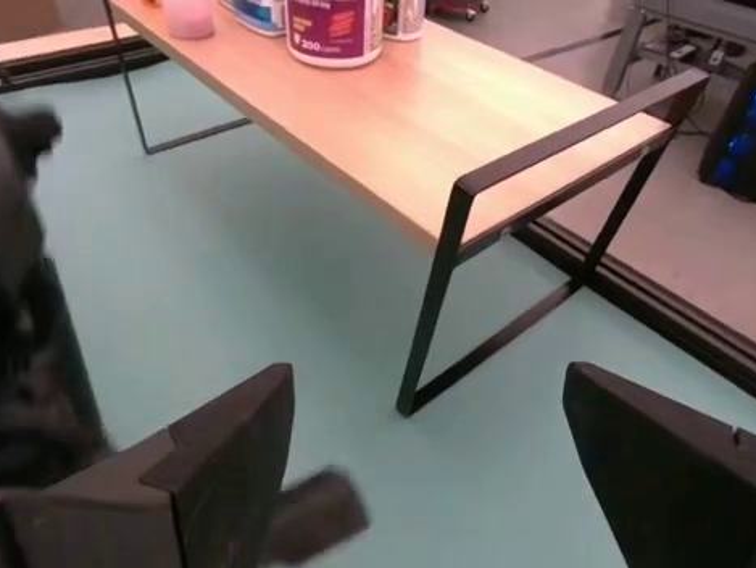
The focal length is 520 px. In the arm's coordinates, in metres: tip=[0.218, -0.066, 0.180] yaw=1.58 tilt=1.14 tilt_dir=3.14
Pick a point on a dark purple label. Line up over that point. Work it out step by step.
Dark purple label: pixel (328, 23)
Spot straight below the gripper: below the image
Error right in the image ~ -0.043 m
Error up in the image ~ 0.285 m
Image right, in the arm's axes = (cos(yaw), sin(yaw)) = (cos(1.58), sin(1.58)) = (-0.009, 1.000)
Image up, in the arm's axes = (-sin(yaw), cos(yaw)) = (-1.000, -0.009)
Move = error right * image right + error up * image up = -0.043 * (-0.009, 1.000) + 0.285 * (-1.000, -0.009) = (-0.285, -0.046) m
New position = tip + move = (0.218, -0.066) + (-0.285, -0.046) = (-0.067, -0.112) m
Length of the move = sqrt((-0.285)**2 + (-0.046)**2) = 0.289 m
Lined up before the move (within 0.02 m)? 0.289 >= 0.02, so no
